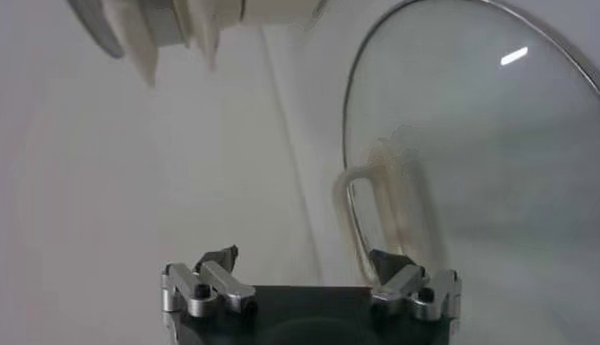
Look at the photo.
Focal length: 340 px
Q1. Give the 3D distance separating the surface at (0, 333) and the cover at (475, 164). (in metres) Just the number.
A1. 0.751

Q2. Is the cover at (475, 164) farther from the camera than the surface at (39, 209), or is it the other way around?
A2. surface at (39, 209)

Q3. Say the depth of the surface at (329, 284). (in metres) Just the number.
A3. 0.624

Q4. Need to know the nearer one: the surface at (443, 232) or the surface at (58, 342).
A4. surface at (443, 232)

